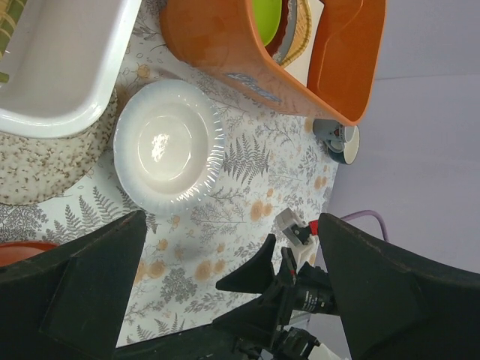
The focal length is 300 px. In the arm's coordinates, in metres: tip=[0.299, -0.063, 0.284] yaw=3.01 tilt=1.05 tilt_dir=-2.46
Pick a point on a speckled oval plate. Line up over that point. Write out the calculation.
Speckled oval plate: at (39, 168)
Going straight down, the gripper lands at: (47, 168)
Gap right in the picture ≈ -0.008 m
Gap up in the picture ≈ 0.002 m
Picture right, in the arm's axes = (cos(yaw), sin(yaw)) = (cos(3.01), sin(3.01)) = (-0.991, 0.131)
Picture up, in the arm's axes = (-sin(yaw), cos(yaw)) = (-0.131, -0.991)
Move = gap right × picture right + gap up × picture up = -0.008 × (-0.991, 0.131) + 0.002 × (-0.131, -0.991) = (0.008, -0.003) m
Target = tip + move = (0.299, -0.063) + (0.008, -0.003) = (0.307, -0.066) m
Distance to move = √(0.008² + (-0.003)²) = 0.009 m
Lined up before moving (within 0.02 m)? 0.009 < 0.02, so yes
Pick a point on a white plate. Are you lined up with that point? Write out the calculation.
White plate: at (169, 139)
Going straight down, the gripper lands at: (47, 168)
Gap right in the picture ≈ 0.154 m
Gap up in the picture ≈ 0.026 m
Picture right, in the arm's axes = (cos(yaw), sin(yaw)) = (cos(3.01), sin(3.01)) = (-0.991, 0.131)
Picture up, in the arm's axes = (-sin(yaw), cos(yaw)) = (-0.131, -0.991)
Move = gap right × picture right + gap up × picture up = 0.154 × (-0.991, 0.131) + 0.026 × (-0.131, -0.991) = (-0.156, -0.006) m
Target = tip + move = (0.299, -0.063) + (-0.156, -0.006) = (0.143, -0.069) m
Distance to move = √((-0.156)² + (-0.006)²) = 0.156 m
Lined up (within 0.02 m)? 0.156 ≥ 0.02, so no
